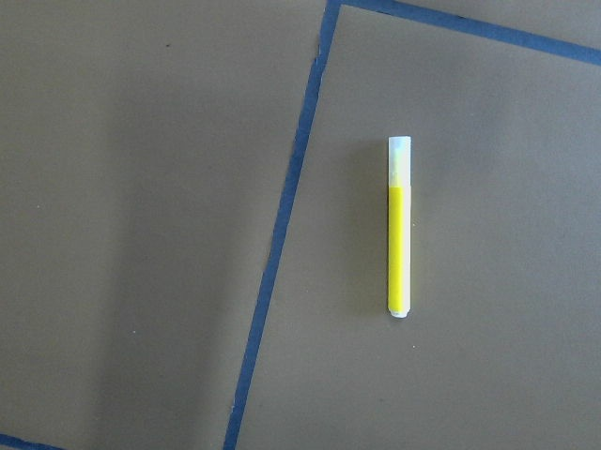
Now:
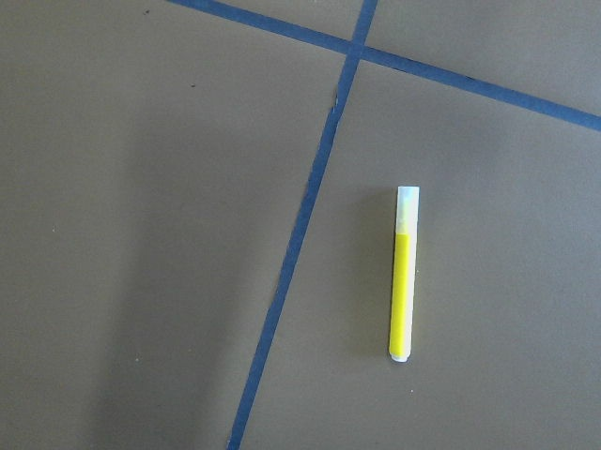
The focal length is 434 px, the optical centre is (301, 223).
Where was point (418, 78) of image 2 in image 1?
[404, 20]
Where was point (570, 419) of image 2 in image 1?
[576, 365]
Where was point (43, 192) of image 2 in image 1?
[23, 168]
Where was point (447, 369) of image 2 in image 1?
[448, 323]
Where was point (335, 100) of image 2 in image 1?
[318, 50]
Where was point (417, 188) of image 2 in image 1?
[408, 138]
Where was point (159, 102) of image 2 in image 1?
[133, 65]
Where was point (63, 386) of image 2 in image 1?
[62, 363]
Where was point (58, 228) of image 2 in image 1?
[42, 204]
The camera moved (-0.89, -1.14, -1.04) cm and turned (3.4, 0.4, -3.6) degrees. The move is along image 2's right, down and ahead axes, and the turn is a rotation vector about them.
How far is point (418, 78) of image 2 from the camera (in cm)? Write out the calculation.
Same point in image 1: (404, 20)
Lens distortion: small
Corrected for the turn = (404, 20) rotated by (-3.4, -0.4, 3.6) degrees = (410, 57)
Parallax in y = 57 - 78 = -21 px
Pixels from centre = 57 - 223 = -166 px
Depth = (focal length · move down - pixels from centre · move ahead) / parallax = (434 · (-1.14) - (-166) · (-1.04)) / (-21) = (-494.76 - 172.64) / (-21) = -667.4 / (-21) = 31.8 cm
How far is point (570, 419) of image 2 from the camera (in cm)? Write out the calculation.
Same point in image 1: (576, 365)
Lens distortion: small
Corrected for the turn = (576, 365) rotated by (-3.4, -0.4, 3.6) degrees = (568, 411)
Parallax in y = 411 - 419 = -8 px, too small to triangulate
Depth by eye ≈ 33.8 cm
